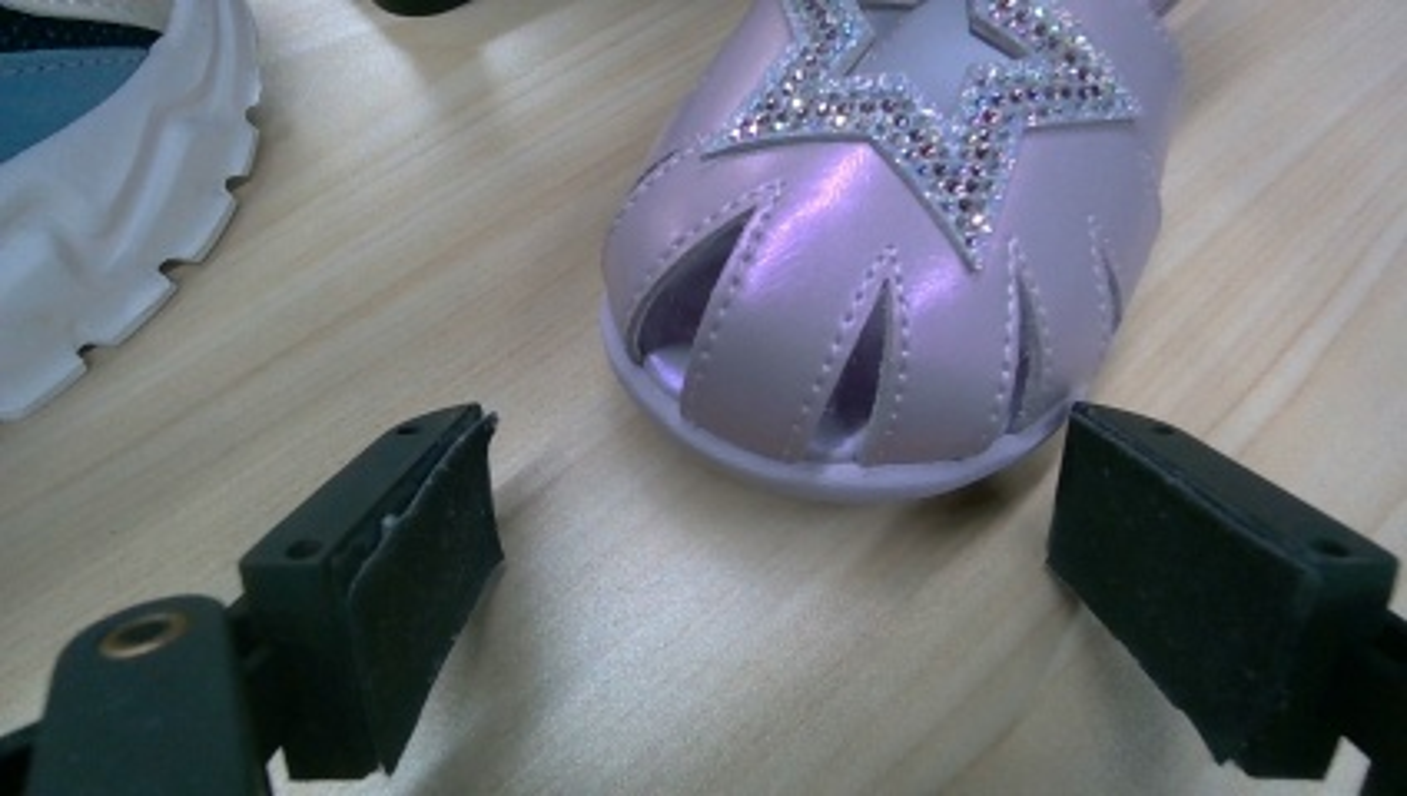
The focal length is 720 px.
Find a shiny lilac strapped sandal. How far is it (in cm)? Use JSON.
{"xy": [887, 227], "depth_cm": 8.6}
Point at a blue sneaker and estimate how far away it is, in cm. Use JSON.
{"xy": [131, 74], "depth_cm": 11.4}
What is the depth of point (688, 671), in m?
0.097
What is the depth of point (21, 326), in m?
0.107
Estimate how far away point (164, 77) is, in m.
0.119
